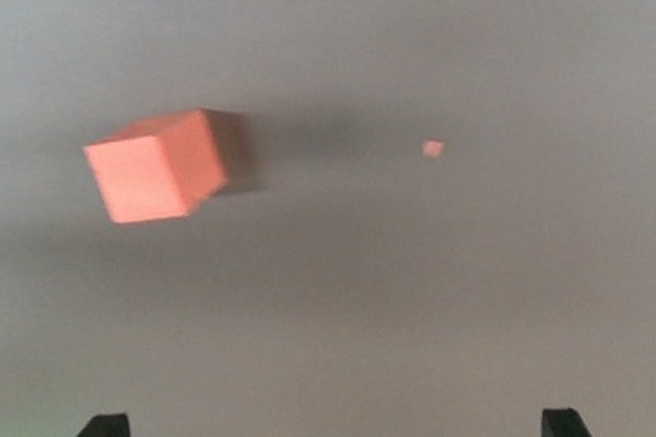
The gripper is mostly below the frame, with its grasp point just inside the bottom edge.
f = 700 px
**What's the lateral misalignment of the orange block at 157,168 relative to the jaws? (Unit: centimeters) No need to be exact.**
13 centimeters left.

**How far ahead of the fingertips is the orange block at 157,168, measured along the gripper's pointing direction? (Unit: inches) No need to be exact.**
~12 inches.

